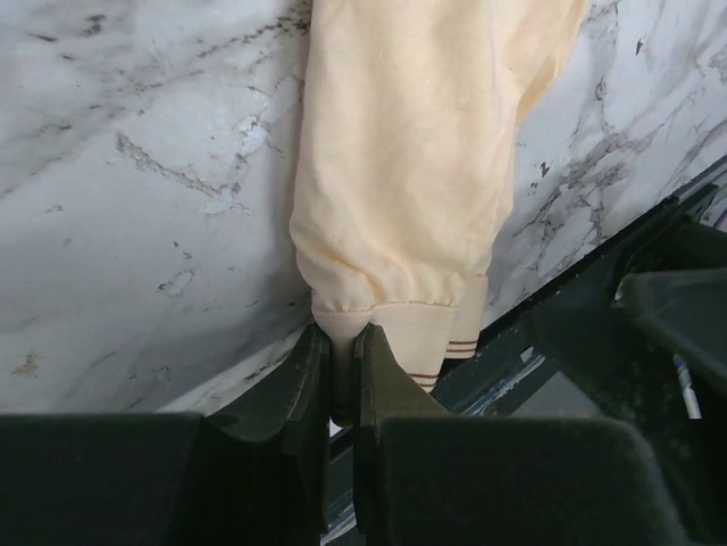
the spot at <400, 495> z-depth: 3.0 cm
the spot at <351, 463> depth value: 4.6 cm
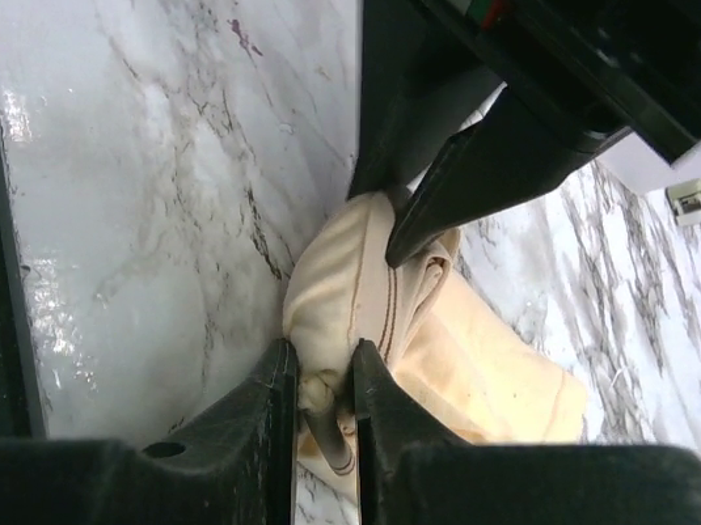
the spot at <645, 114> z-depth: 8.9 cm
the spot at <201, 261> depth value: 14.9 cm
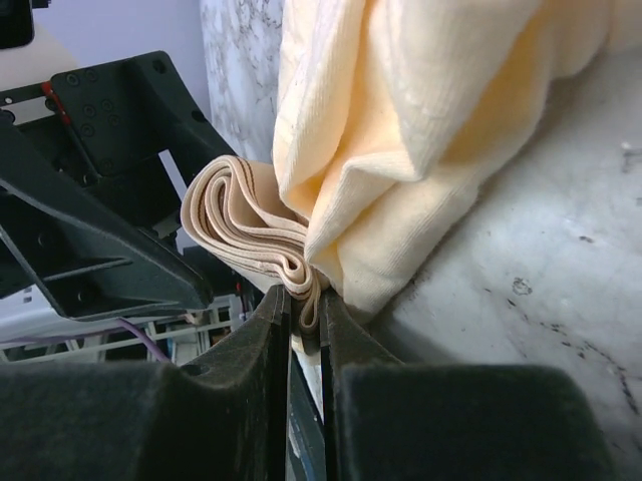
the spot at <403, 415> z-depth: 3.1 cm
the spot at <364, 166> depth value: 8.0 cm
